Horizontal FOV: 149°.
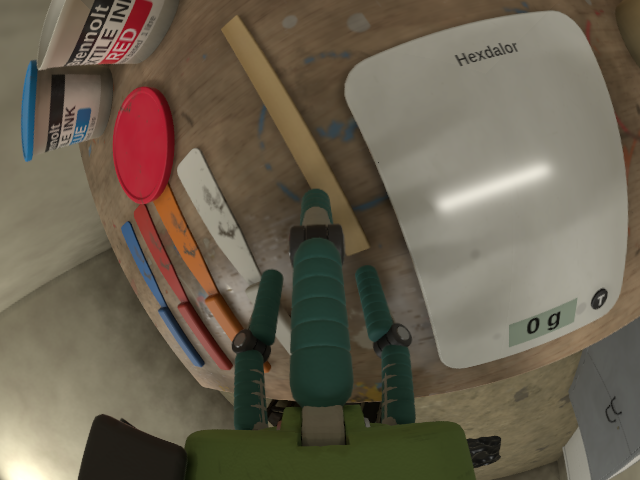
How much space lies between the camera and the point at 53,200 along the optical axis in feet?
1.548

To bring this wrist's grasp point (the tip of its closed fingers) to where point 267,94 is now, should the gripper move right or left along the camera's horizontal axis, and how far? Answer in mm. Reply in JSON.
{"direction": "left", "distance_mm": 34}

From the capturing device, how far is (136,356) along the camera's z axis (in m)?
1.678

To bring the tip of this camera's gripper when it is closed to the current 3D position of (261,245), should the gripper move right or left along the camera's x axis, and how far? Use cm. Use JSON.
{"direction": "left", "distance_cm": 4.5}

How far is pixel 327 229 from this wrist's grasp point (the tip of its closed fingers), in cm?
6.1

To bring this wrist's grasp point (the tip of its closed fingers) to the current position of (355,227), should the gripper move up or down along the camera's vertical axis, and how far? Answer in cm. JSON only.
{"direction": "up", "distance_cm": 2.2}

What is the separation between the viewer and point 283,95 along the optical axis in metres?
0.136

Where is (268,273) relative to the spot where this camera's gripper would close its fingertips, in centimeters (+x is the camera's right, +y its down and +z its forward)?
(-3.0, 0.6, 1.0)

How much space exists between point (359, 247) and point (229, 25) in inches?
7.56

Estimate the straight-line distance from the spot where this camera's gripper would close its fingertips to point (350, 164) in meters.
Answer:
0.064

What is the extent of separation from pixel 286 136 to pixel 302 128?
1.2 cm

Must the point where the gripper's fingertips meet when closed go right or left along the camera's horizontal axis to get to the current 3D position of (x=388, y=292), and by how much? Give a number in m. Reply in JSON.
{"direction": "right", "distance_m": 0.049}

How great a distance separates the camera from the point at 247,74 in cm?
13.8

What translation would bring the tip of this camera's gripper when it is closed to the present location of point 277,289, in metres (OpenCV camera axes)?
(-0.023, 0.014, 0.003)

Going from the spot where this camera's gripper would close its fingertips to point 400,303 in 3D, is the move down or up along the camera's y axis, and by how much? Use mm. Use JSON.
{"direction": "down", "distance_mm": 32}

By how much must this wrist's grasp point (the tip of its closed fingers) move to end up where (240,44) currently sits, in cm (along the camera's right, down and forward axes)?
(-5.6, -15.2, -0.3)

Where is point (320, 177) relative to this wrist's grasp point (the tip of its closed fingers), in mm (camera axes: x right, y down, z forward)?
(1, -53, 17)

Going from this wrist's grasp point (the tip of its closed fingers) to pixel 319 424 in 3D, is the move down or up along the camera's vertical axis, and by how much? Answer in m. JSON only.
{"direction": "down", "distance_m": 0.021}

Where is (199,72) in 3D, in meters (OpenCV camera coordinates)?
(-0.098, -0.136, 0.150)
